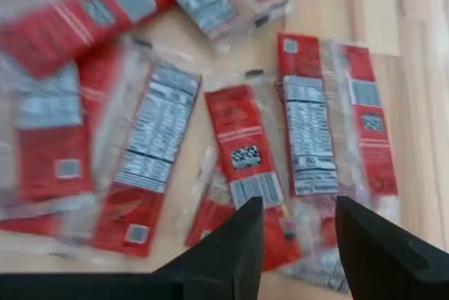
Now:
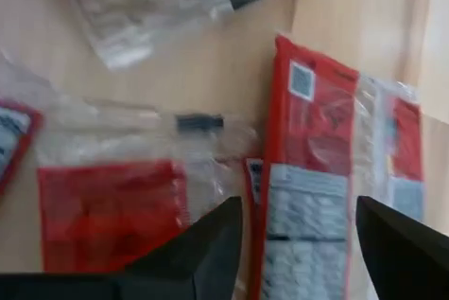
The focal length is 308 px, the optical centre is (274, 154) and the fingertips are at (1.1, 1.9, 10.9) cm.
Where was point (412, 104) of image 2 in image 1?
[359, 47]
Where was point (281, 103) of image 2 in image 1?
[282, 56]
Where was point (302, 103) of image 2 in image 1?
[292, 54]
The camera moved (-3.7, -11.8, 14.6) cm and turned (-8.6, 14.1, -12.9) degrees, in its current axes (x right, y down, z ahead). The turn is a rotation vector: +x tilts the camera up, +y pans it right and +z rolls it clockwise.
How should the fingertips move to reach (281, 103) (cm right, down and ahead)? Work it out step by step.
Same point in image 1: (282, 56)
Lens distortion: small
Corrected for the turn = (282, 56) rotated by (8.6, -14.1, 12.9) degrees = (233, -4)
Shift in y = -4 − 103 = -107 px
Pixels from centre = -4 − 154 = -158 px
Depth = (focal length × move down − pixels from centre × move ahead) ÷ shift = (308 × (-11.8) − (-158) × 14.6) ÷ (-107) = (-3634.4 − (-2306.8)) ÷ (-107) = -1327.6 ÷ (-107) = 12.4 cm
Right of the camera = (x − centre x) × depth ÷ focal length = (281 − 274) × 12.4 ÷ 308 = 0.3 cm
Down from the camera = (y − centre y) × depth ÷ focal length = (103 − 154) × 12.4 ÷ 308 = -2.1 cm
Offset = (right, down, depth) − fingertips = (0.3, -2.1, 12.4) − (1.1, 1.9, 10.9) = (-0.8, -4.0, 1.5) cm
Would closing now pinch that exact spot? no
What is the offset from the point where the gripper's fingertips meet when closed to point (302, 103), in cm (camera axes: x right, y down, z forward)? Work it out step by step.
Same point in image 1: (292, 54)
Lens distortion: small
Corrected for the turn = (292, 54) rotated by (8.6, -14.1, 12.9) degrees = (244, -3)
Shift in y = -3 − 103 = -106 px
Pixels from centre = -3 − 154 = -157 px
Depth = (focal length × move down − pixels from centre × move ahead) ÷ shift = (308 × (-11.8) − (-157) × 14.6) ÷ (-106) = (-3634.4 − (-2292.2)) ÷ (-106) = -1342.2 ÷ (-106) = 12.7 cm
Right of the camera = (x − centre x) × depth ÷ focal length = (302 − 274) × 12.7 ÷ 308 = 1.2 cm
Down from the camera = (y − centre y) × depth ÷ focal length = (103 − 154) × 12.7 ÷ 308 = -2.1 cm
Offset = (right, down, depth) − fingertips = (1.2, -2.1, 12.7) − (1.1, 1.9, 10.9) = (0.1, -4.0, 1.8) cm
Would closing now pinch that exact spot? no
